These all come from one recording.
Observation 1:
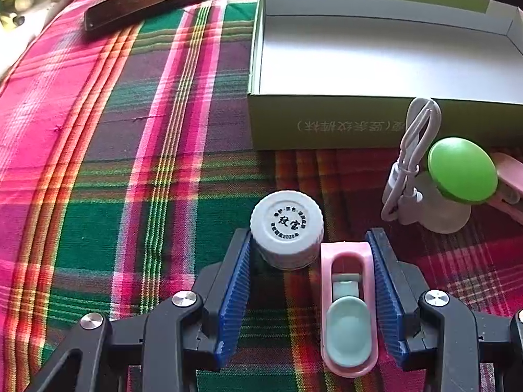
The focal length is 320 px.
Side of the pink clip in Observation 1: right.
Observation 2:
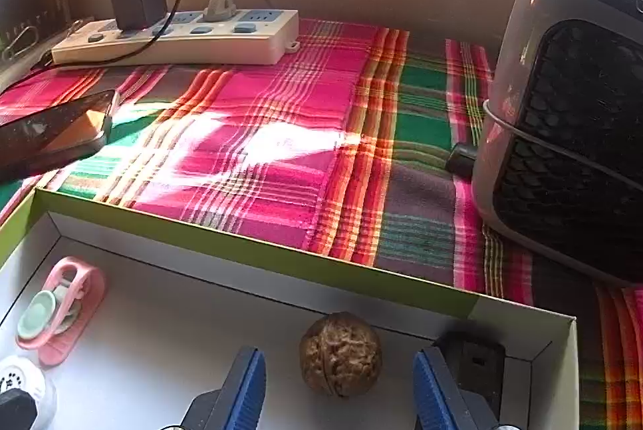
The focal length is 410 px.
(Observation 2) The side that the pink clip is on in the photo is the left.
